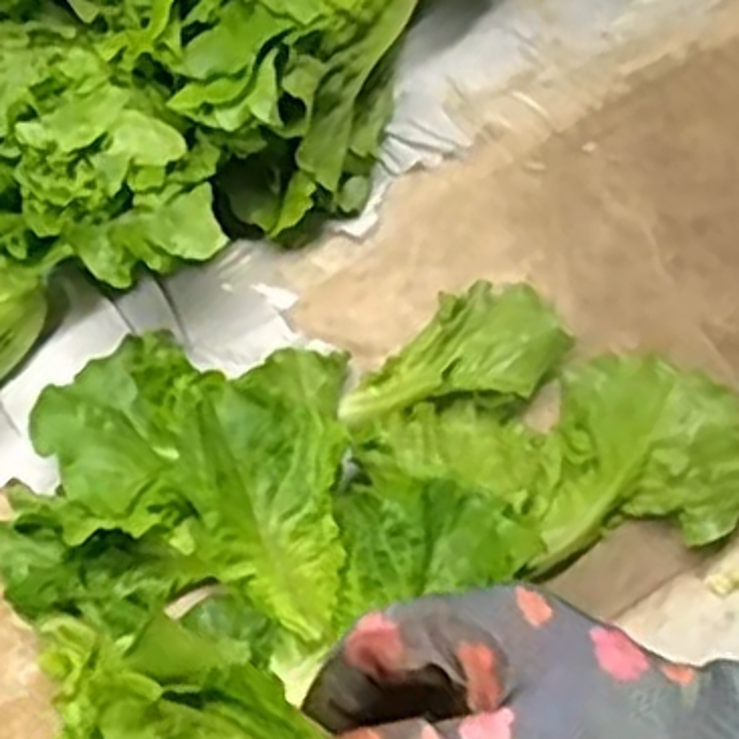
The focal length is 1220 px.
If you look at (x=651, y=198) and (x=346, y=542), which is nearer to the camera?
(x=346, y=542)

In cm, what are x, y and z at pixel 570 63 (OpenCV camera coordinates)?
(8.8, -13.4, 53.3)

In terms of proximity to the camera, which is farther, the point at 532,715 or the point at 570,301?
the point at 570,301

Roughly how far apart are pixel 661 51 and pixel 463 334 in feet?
0.554

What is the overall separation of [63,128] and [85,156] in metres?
0.013

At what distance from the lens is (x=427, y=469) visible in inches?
17.60

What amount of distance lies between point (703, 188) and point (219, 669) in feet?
0.993

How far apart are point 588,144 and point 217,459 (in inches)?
8.58

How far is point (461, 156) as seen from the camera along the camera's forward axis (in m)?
0.513

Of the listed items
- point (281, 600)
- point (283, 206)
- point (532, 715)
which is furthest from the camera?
point (283, 206)

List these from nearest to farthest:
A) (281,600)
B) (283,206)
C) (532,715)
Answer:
1. (532,715)
2. (281,600)
3. (283,206)

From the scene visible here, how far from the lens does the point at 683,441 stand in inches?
17.66

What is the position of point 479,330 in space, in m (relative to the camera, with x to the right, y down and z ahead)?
(0.043, -0.015, 0.471)

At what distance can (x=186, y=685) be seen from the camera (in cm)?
31.3

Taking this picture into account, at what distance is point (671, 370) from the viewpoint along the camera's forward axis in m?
0.459

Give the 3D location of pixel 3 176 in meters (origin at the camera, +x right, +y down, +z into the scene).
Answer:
(-0.136, -0.072, 0.453)

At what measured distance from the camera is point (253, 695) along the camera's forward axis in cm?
32.3

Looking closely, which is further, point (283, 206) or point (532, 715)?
point (283, 206)

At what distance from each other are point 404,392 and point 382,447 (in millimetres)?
23

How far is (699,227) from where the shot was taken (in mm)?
502

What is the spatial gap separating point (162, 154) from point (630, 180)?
0.648 feet

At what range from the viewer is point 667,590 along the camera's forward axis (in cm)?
45.6

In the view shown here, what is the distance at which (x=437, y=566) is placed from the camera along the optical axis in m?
0.427
